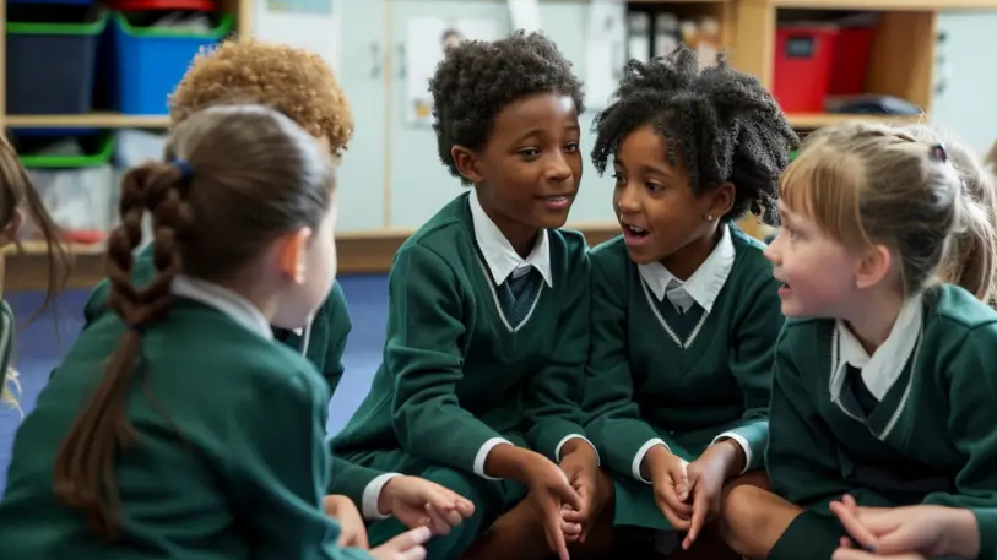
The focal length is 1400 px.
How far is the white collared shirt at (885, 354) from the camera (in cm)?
154.6
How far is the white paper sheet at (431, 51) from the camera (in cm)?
396.3
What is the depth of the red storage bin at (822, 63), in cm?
428.5
